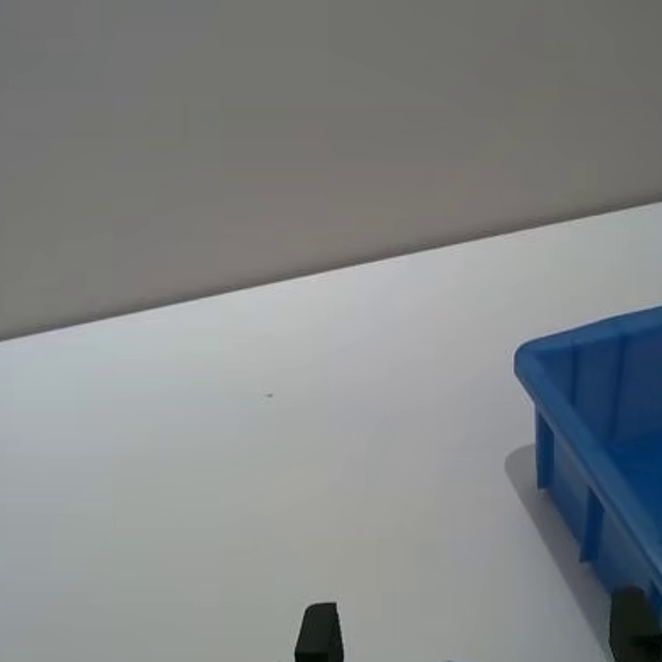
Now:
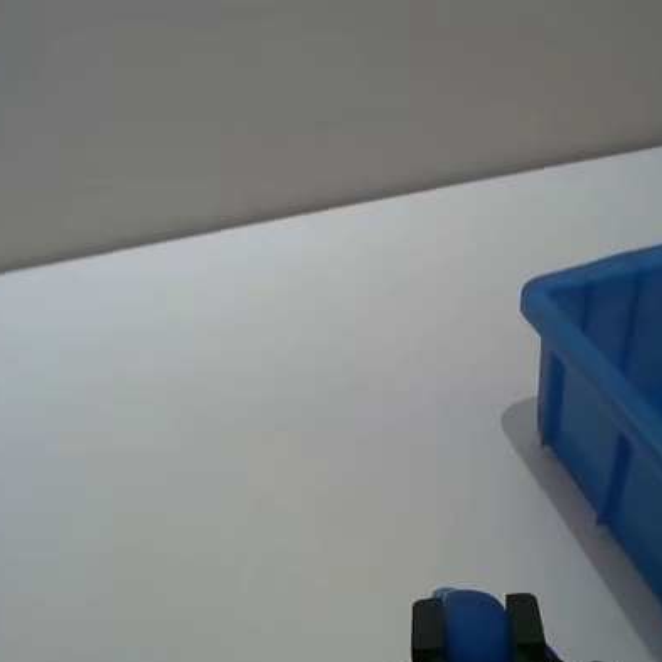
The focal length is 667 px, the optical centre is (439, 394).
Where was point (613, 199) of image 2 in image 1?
[627, 251]
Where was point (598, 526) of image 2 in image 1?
[581, 563]
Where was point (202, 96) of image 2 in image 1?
[251, 167]
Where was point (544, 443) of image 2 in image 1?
[540, 486]
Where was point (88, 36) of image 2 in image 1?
[154, 121]
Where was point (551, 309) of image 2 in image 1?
[539, 370]
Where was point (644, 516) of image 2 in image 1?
[615, 556]
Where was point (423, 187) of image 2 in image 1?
[450, 239]
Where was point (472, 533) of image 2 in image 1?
[470, 566]
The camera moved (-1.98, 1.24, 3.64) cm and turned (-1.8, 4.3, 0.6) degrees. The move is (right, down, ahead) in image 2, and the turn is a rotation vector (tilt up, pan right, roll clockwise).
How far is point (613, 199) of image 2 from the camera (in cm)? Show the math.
Same point in image 1: (627, 251)
Lens distortion: small
With the camera's turn undone = (627, 251) rotated by (1.8, -4.3, -0.6) degrees = (574, 230)
Disparity in x = 574 - 613 = -39 px
Pixels from centre = 574 - 439 = 135 px
Depth = (focal length * move right - pixels from centre * move ahead) / disparity = (667 * (-1.98) - 135 * 3.64) / (-39) = (-1320.66 - 491.4) / (-39) = -1812.06 / (-39) = 46.5 cm
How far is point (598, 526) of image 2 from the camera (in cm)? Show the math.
Same point in image 1: (581, 563)
Lens distortion: small
With the camera's turn undone = (581, 563) rotated by (1.8, -4.3, -0.6) degrees = (530, 538)
Disparity in x = 530 - 598 = -68 px
Pixels from centre = 530 - 439 = 91 px
Depth = (focal length * move right - pixels from centre * move ahead) / disparity = (667 * (-1.98) - 91 * 3.64) / (-68) = (-1320.66 - 331.24) / (-68) = -1651.9 / (-68) = 24.3 cm
